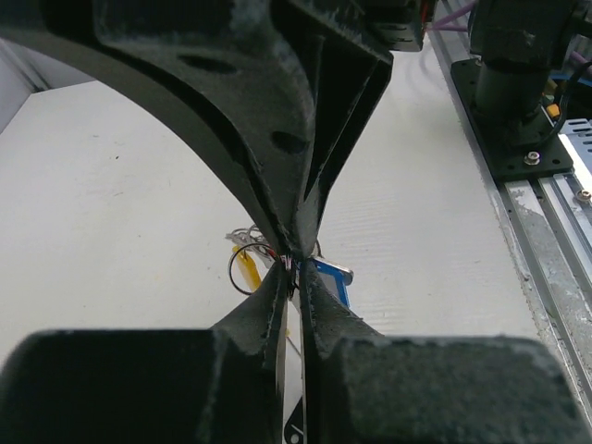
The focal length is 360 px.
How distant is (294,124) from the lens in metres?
0.07

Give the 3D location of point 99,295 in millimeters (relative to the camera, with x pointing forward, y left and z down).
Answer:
(366, 200, 71)

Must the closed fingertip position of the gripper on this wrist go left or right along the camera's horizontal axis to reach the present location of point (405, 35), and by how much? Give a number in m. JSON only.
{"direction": "right", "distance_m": 0.027}

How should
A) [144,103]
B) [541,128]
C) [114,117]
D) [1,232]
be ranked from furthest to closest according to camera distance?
[114,117] > [1,232] > [541,128] > [144,103]

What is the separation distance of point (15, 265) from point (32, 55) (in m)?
0.47

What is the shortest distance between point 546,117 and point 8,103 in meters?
0.83

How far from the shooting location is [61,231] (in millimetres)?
432

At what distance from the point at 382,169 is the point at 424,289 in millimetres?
141

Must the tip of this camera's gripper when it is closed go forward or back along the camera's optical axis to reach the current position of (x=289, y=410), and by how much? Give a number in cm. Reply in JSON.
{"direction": "back", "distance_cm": 4.7}

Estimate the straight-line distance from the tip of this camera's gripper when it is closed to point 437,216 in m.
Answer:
0.23

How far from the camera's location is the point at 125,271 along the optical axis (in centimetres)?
37.6

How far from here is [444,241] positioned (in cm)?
32.0

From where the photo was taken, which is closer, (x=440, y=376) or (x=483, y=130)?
(x=440, y=376)

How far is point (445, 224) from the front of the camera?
331mm

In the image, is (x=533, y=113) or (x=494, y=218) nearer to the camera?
(x=494, y=218)

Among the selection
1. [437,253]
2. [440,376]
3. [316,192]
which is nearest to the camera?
[440,376]

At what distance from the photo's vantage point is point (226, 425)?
35 millimetres

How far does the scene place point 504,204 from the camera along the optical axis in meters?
0.33

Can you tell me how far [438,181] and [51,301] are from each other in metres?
0.42

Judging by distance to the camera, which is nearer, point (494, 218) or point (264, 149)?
point (264, 149)

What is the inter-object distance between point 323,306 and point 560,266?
0.924 ft

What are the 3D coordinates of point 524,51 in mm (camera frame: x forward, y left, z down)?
(297, -190, -145)

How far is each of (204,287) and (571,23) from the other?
374mm

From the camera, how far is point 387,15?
3.02 inches

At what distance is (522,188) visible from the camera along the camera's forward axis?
340 mm

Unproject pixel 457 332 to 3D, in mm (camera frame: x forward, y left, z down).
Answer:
(275, -123, 82)

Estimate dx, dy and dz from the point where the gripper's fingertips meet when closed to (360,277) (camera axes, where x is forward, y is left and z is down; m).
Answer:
(0.168, -0.056, 0.028)
